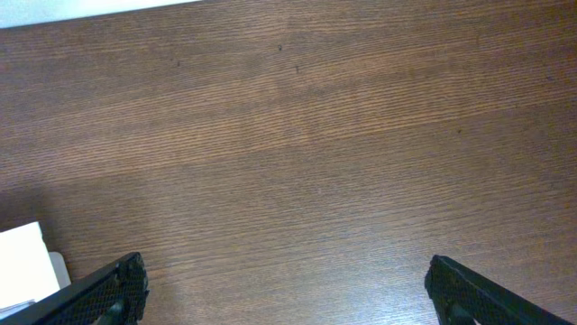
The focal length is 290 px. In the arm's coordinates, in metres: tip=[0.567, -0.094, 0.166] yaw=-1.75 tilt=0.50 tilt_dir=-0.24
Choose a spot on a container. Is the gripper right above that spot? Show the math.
Container: pixel (22, 257)
Going straight down, the gripper lands at: (279, 213)
Error right in the image ≈ -0.198 m
Error up in the image ≈ -0.032 m
Image right, in the arm's axes = (cos(yaw), sin(yaw)) = (cos(-1.75), sin(-1.75)) = (-0.178, -0.984)
Image up, in the arm's axes = (-sin(yaw), cos(yaw)) = (0.984, -0.178)
Move = error right × image right + error up × image up = -0.198 × (-0.178, -0.984) + (-0.032) × (0.984, -0.178) = (0.004, 0.201) m
Target = tip + move = (0.567, -0.094) + (0.004, 0.201) = (0.571, 0.107) m
Length of the move = √(0.004² + 0.201²) = 0.201 m
Lined up (within 0.02 m)? 0.201 ≥ 0.02, so no
